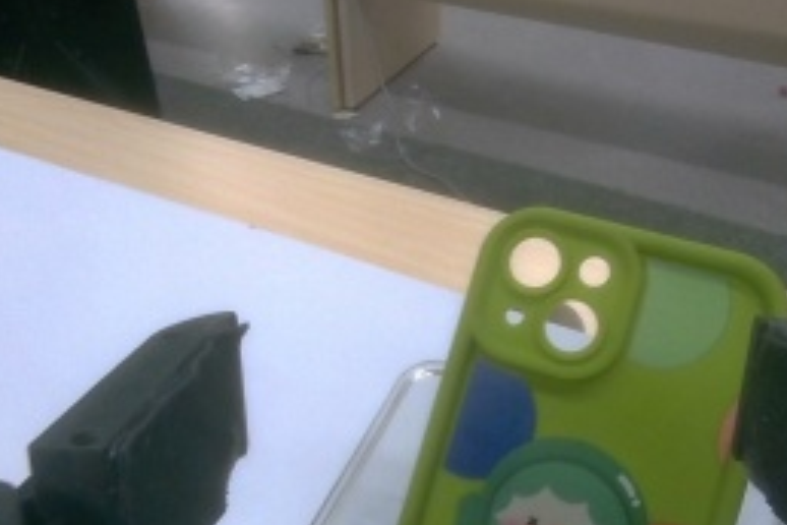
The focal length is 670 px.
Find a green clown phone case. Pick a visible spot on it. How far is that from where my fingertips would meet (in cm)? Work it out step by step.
Where the fingertips would meet: at (482, 344), depth ~ 11.2 cm
Green clown phone case: at (571, 511), depth ~ 16.7 cm
Forward = object depth - fingertip depth = 16.7 - 11.2 = 5.5 cm
Right of the fingertips ~ 2.7 cm
Down from the fingertips ~ 4.5 cm
Straight-line distance = sqrt(forward**2 + right**2 + down**2) = sqrt(5.5**2 + 2.7**2 + 4.5**2) = 7.6 cm
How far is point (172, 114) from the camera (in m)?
1.78
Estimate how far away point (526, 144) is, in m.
1.71
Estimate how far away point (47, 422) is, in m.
0.26
